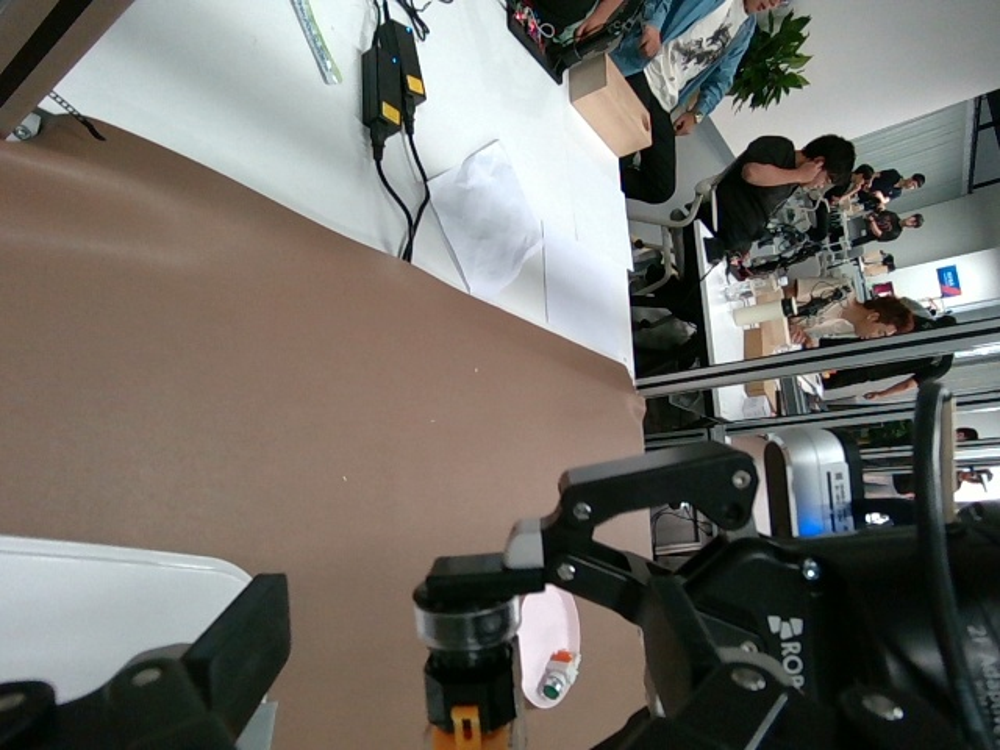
Is the breadth of the box at x=602, y=94 smaller than 0.29 m?

Yep.

